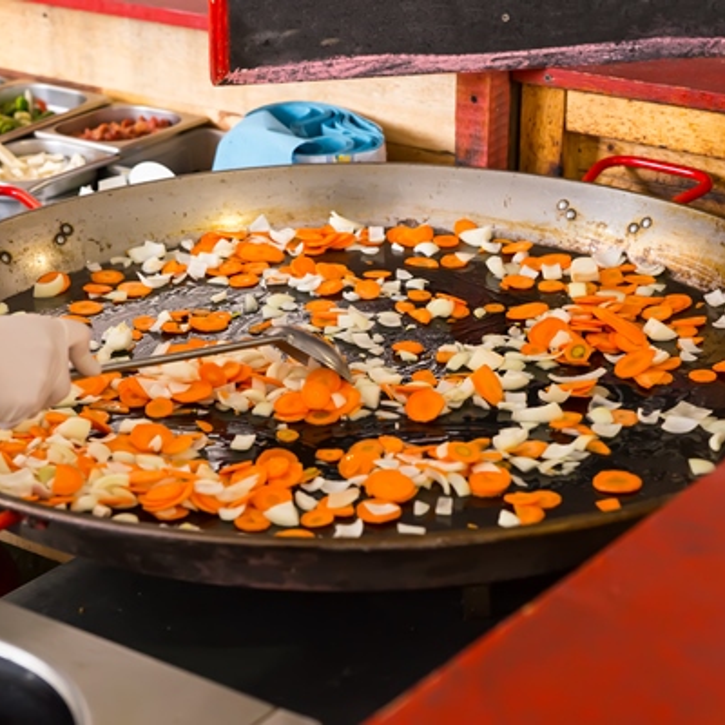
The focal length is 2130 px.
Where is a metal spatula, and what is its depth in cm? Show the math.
Pixel: (272, 338)
Edges: (104, 365), (336, 348)
Size in the image = sqrt((336 - 104)**2 + (365 - 348)**2) = 233 px
Actual size ~ 22.2 cm
Distance = focal length * actual size / size in the image = 2130 * 22.2 / 233 = 202.9 cm
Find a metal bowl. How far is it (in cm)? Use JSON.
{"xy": [31, 187], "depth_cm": 257.7}
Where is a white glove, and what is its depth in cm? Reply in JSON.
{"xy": [24, 365], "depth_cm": 181.6}
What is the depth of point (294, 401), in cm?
200.2
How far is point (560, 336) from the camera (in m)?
2.091
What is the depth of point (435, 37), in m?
2.236
